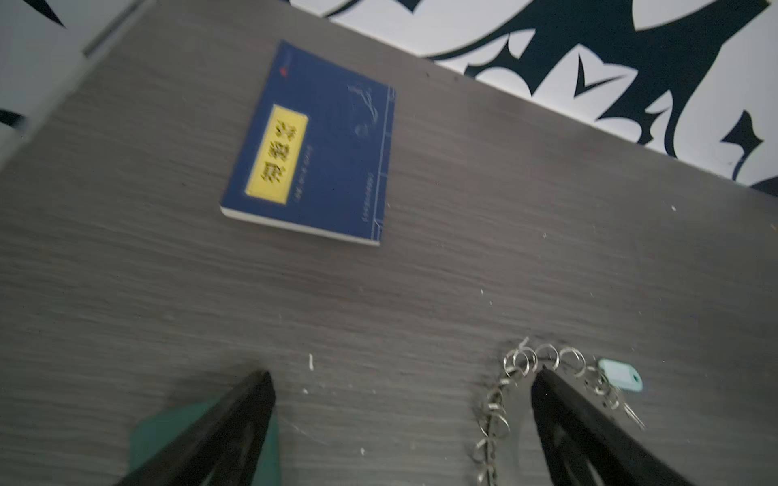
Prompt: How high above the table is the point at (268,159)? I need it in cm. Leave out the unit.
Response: 1.7

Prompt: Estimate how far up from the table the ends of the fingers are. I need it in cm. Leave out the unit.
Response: 12.8

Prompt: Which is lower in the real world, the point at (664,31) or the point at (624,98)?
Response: point at (624,98)

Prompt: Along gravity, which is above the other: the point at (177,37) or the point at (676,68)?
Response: point at (676,68)

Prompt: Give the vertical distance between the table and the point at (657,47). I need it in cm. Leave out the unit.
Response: 10.1

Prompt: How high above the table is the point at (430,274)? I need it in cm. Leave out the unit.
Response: 0.0

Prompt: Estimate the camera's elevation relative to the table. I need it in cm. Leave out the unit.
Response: 23.1

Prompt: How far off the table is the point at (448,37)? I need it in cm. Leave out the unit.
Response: 1.5

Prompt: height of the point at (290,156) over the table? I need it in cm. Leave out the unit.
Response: 1.6

